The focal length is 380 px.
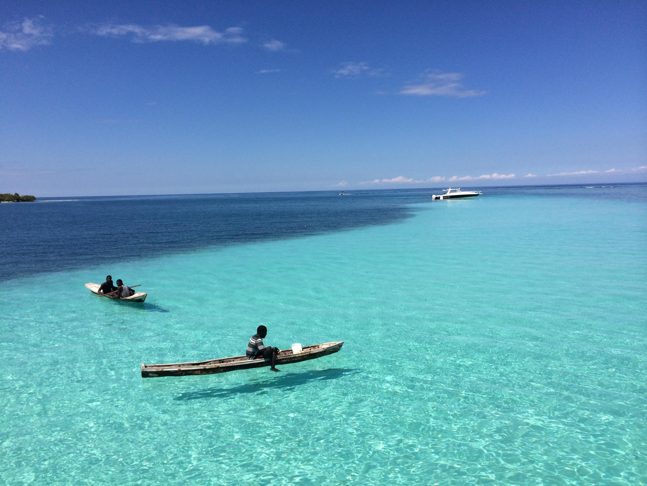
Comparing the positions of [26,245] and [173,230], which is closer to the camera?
[26,245]

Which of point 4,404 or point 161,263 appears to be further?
point 161,263

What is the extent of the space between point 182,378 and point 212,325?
18.2 ft

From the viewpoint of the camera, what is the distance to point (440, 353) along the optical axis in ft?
51.1

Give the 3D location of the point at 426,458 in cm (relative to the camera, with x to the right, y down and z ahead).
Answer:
(267, 556, 992)

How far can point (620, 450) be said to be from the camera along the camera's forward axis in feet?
32.2

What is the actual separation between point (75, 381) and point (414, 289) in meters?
18.6

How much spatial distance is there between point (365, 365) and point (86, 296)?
68.0 ft

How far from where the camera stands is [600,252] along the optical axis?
3344 cm

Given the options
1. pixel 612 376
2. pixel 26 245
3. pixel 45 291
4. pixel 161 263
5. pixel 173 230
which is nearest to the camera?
pixel 612 376

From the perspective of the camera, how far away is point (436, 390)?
42.3 feet

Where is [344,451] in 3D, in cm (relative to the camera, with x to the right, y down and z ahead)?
(57, 559, 1027)

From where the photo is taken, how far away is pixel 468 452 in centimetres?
1002

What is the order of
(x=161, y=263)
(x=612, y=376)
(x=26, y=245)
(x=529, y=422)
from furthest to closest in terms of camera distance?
(x=26, y=245)
(x=161, y=263)
(x=612, y=376)
(x=529, y=422)

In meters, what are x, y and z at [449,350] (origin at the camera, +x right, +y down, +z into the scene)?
(5.22, 4.43, 15.83)

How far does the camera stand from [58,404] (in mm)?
12797

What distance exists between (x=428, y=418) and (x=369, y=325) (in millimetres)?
7782

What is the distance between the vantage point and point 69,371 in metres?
15.1

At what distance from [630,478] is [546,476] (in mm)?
1855

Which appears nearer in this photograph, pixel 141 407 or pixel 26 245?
pixel 141 407

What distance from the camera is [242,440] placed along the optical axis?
10.8 m

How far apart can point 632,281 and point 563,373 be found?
15.6m

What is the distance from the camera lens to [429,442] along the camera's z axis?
10.4m
